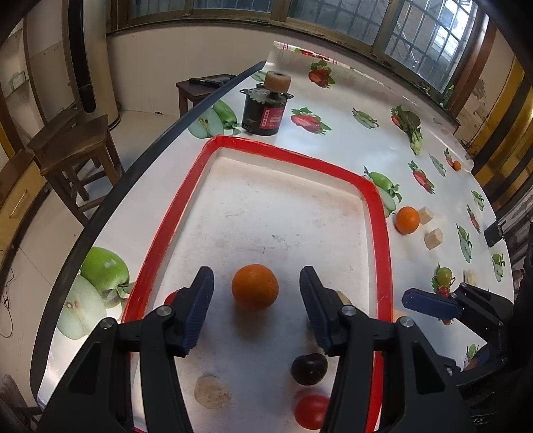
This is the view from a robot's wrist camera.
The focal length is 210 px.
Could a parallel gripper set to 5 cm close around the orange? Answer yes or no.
yes
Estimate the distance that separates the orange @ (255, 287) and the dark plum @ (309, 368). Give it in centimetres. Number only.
7.4
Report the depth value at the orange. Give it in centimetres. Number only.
13.4
